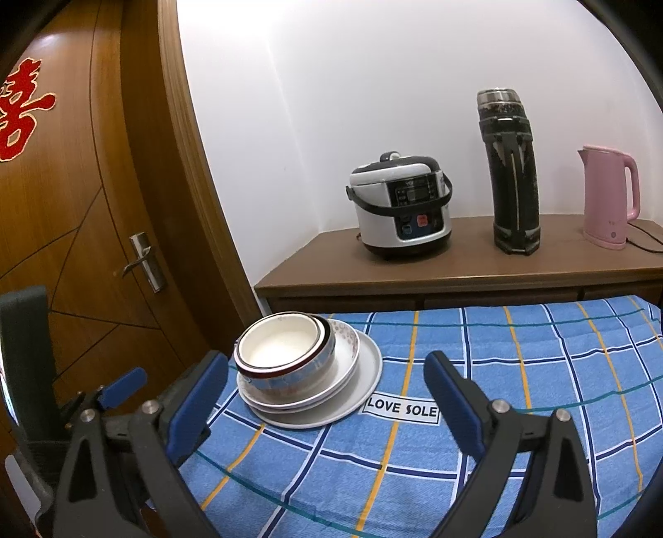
how far away is the point at 489,242 from the black flask @ 511,174
Report lengths in mm. Roughly is fine. Return JSON. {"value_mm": 193}
I'm wondering how far the brown cabinet @ 456,269 is from the plates @ 364,372. Report lengths in mm. Roughly is fine. Return JSON. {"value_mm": 255}
Judging by depth only, is the brown cabinet @ 456,269 nearer to the viewer than the plates @ 364,372? Return JSON. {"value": false}
Is the point at 331,156 less than 1000 millimeters from the camera? Return JSON. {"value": true}
How far away from the viewer does the black flask @ 511,174 sit? Report lengths in mm. Roughly is fine. Return JSON. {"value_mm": 326}
Looking at this photo, what's the depth of the white rice cooker @ 400,207? Report lengths in mm. Roughly is fine. Return JSON. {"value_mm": 441}
What distance is the point at 204,313 from the camera at? Report lengths in mm. Roughly is fine. Return JSON. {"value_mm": 608}
